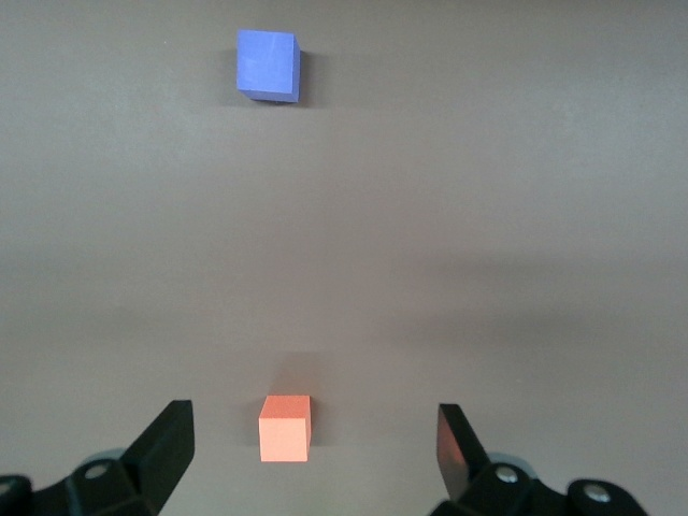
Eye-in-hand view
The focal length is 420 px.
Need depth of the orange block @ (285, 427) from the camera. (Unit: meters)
Seen from the camera, the orange block @ (285, 427) lies at a depth of 0.532 m.
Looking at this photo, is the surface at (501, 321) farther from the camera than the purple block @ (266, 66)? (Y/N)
Y
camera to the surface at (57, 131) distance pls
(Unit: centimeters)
The z-distance from the camera to the surface at (57, 131) is 50.8 cm.
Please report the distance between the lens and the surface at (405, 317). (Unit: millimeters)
The distance between the lens and the surface at (405, 317) is 563 mm.
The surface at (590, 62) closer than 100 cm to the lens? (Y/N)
Y
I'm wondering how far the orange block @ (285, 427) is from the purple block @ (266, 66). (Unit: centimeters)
Measured point to point, the purple block @ (266, 66) and the orange block @ (285, 427) are 43.1 cm apart.
